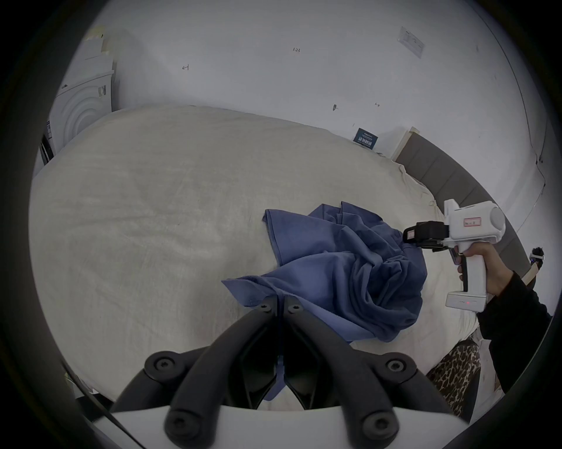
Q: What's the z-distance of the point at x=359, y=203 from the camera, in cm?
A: 40.7 centimetres.
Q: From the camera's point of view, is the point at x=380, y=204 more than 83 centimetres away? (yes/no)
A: No.
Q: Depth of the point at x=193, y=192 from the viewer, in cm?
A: 27.2 centimetres.
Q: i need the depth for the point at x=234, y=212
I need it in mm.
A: 270 millimetres.
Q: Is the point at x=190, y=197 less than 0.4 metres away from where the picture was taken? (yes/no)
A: Yes.
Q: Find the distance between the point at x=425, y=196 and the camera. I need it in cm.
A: 65.1 centimetres.
